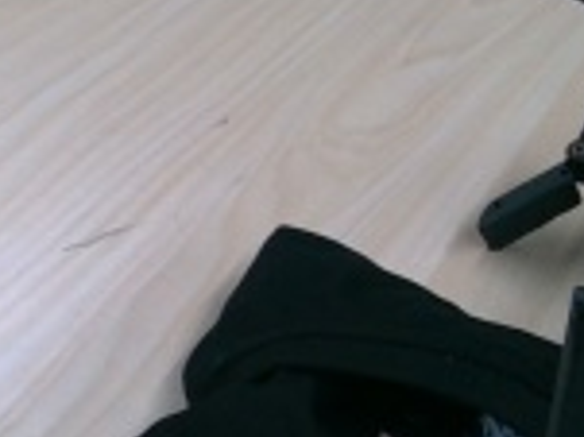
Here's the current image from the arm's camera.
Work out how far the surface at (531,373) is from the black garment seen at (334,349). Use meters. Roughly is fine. Roughly 0.05 meters.
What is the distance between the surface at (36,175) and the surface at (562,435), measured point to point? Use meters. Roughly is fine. I get 0.27 meters.
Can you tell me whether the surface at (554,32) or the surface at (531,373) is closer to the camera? the surface at (531,373)
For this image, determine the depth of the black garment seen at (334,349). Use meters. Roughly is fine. I'd estimate 0.22 meters.
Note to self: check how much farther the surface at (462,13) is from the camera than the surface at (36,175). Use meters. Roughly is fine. 0.17 meters behind.
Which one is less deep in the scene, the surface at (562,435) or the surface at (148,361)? The surface at (562,435) is closer to the camera.
